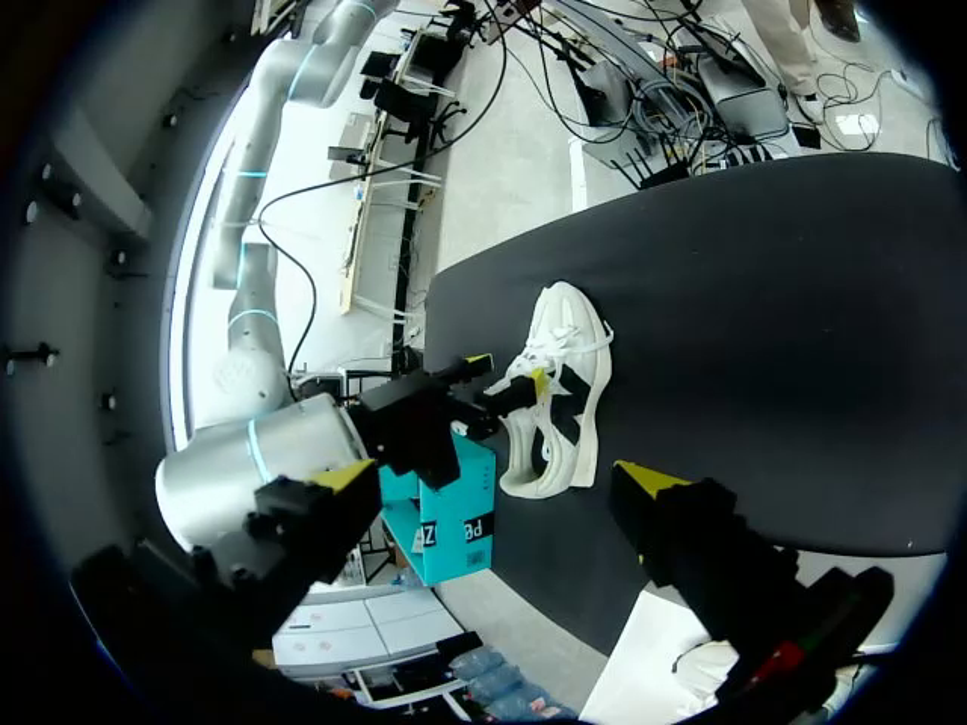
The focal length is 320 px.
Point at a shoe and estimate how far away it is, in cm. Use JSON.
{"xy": [565, 355], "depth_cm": 37.7}
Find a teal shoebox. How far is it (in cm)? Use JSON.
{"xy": [441, 527], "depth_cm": 52.6}
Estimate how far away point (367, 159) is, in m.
2.721
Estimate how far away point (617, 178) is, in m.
1.151
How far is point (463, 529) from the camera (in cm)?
55.1
